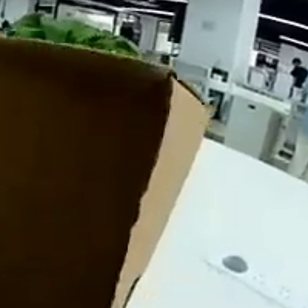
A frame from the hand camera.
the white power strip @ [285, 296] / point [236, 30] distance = 5.4 meters
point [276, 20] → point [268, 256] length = 6.5 meters
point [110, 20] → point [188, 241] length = 6.4 meters
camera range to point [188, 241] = 0.5 meters
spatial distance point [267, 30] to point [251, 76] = 1.5 meters
